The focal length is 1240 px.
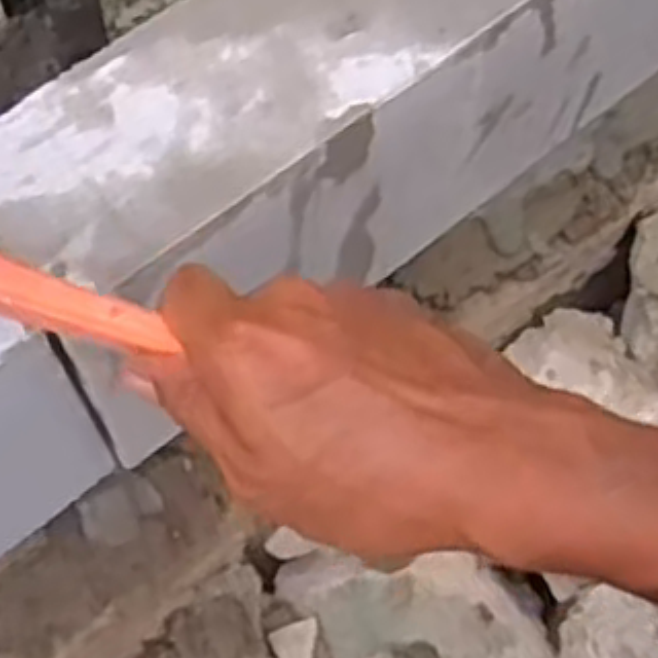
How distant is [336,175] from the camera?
542 mm

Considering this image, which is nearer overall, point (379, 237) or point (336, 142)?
point (336, 142)

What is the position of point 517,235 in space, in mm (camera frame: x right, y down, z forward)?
(113, -56, 740)

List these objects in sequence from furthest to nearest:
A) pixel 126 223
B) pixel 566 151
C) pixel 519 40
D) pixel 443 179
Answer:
pixel 566 151, pixel 443 179, pixel 519 40, pixel 126 223

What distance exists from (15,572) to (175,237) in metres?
0.265

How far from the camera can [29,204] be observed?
1.632 ft

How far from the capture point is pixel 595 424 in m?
0.372

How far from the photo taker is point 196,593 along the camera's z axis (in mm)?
765

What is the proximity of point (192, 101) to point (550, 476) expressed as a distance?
0.238m

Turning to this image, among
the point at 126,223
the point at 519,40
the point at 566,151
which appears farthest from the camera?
the point at 566,151

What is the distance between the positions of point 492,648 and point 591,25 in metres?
0.371

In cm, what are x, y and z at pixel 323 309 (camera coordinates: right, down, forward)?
(-0.2, -0.7, 39.9)

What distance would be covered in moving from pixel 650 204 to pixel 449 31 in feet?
0.979

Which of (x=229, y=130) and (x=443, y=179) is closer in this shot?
(x=229, y=130)

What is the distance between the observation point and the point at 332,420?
382 mm

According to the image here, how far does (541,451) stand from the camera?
369mm

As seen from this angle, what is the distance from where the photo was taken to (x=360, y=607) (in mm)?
775

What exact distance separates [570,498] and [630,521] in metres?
0.017

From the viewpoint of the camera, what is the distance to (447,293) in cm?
73.9

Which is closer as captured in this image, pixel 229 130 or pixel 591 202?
pixel 229 130

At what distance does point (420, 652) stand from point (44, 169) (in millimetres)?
403

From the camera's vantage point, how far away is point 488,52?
0.552m

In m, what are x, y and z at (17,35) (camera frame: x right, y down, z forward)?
(-0.209, -0.196, 0.815)
